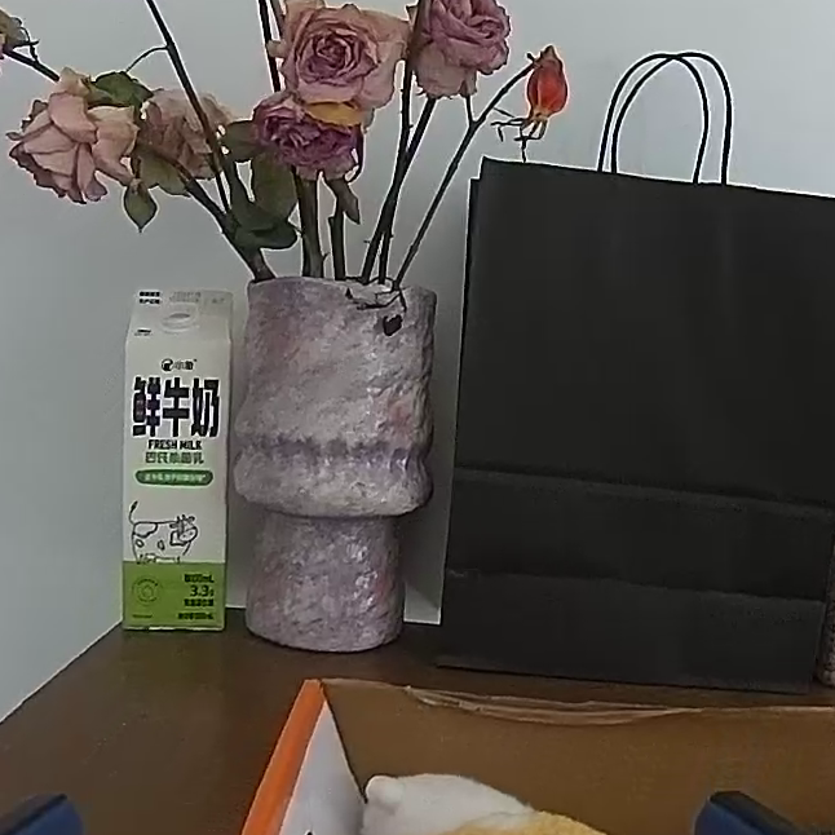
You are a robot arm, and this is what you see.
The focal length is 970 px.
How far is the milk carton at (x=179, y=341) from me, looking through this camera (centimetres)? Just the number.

61

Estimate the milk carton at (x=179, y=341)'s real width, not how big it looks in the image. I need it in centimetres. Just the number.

7

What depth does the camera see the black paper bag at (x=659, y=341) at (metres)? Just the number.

0.57

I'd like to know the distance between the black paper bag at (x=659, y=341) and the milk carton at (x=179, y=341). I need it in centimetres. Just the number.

31

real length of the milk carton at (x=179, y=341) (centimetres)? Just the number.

23

